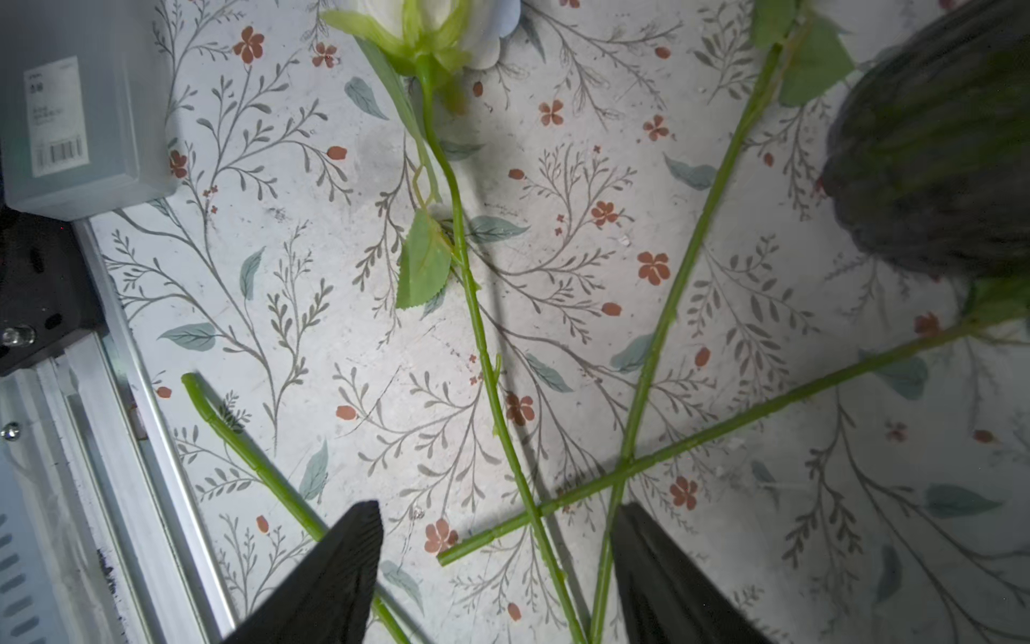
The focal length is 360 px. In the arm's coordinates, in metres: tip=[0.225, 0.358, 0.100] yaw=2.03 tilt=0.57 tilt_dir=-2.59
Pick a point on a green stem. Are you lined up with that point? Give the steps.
Green stem: at (424, 63)
Spot straight below the gripper: (511, 449)
Error right in the image ≈ -0.038 m
Error up in the image ≈ 0.159 m
Image right, in the arm's axes = (cos(yaw), sin(yaw)) = (cos(2.03), sin(2.03)) = (-0.443, 0.896)
Image up, in the arm's axes = (-sin(yaw), cos(yaw)) = (-0.896, -0.443)
Move = error right · image right + error up · image up = -0.038 · (-0.443, 0.896) + 0.159 · (-0.896, -0.443) = (-0.126, -0.104) m
Goal = tip + move = (0.225, 0.358) + (-0.126, -0.104) = (0.099, 0.254) m
Distance to move = √((-0.126)² + (-0.104)²) = 0.163 m
Lined up (within 0.02 m)? 0.163 ≥ 0.02, so no
